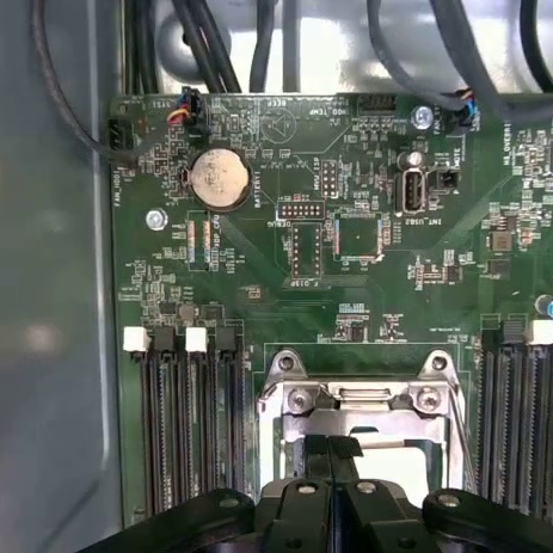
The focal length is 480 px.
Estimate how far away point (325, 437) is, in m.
0.161
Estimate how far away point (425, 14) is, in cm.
17.9
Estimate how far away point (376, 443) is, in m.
0.170
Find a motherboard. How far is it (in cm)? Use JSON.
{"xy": [345, 264], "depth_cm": 17.3}
